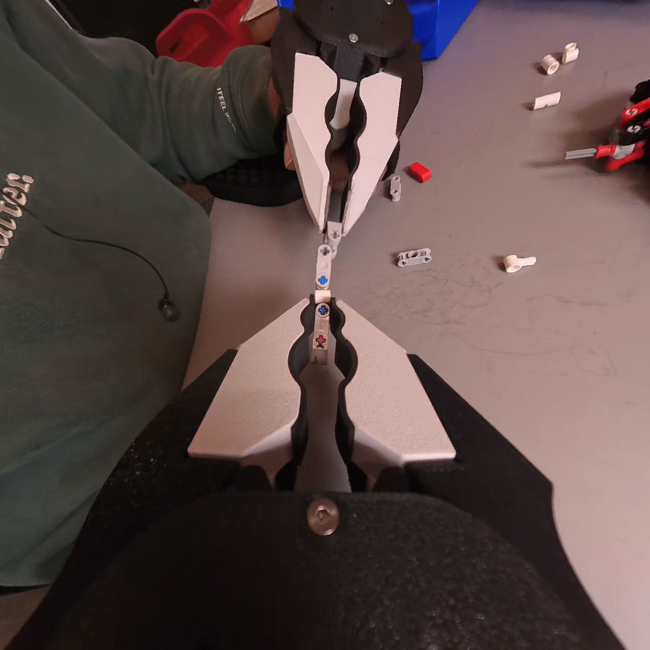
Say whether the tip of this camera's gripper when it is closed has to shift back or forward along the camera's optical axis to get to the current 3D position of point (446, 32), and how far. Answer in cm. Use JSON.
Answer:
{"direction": "forward", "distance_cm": 14.3}

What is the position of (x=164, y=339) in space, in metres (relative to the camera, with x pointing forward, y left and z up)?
(0.231, 0.136, -0.012)

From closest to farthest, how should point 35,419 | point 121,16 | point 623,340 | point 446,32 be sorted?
1. point 623,340
2. point 35,419
3. point 446,32
4. point 121,16

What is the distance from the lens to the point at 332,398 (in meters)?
0.178

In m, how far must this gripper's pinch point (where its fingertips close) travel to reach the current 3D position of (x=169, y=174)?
0.330

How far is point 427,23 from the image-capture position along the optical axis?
27.5cm

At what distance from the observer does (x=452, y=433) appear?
68 mm

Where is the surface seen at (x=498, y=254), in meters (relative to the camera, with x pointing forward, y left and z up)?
(0.182, -0.116, 0.047)

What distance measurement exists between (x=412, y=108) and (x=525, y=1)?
314 mm

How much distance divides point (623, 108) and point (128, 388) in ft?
1.351

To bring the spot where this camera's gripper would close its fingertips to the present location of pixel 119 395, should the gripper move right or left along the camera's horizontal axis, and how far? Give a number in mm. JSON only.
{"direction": "left", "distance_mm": 147}

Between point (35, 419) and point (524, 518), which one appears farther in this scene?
point (35, 419)

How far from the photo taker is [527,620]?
3.9 cm

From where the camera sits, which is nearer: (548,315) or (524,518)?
(524,518)

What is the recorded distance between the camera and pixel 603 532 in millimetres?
112

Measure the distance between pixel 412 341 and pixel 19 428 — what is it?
0.238m

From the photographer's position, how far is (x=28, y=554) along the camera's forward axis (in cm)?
19.3

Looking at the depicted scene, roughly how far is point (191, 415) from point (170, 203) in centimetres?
29.0

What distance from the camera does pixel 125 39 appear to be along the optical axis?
29.2 cm

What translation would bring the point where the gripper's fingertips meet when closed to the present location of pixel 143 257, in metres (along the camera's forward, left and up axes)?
(0.085, 0.158, 0.044)

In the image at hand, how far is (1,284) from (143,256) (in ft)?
0.301

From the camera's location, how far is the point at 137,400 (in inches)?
8.08

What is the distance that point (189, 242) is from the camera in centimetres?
28.9

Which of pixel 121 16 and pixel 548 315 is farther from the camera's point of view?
pixel 121 16

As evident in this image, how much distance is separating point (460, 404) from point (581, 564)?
10.5cm

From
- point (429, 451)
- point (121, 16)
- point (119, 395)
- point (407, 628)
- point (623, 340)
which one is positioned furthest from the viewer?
point (121, 16)

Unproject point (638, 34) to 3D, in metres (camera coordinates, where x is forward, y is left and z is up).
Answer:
(0.221, -0.255, 0.235)
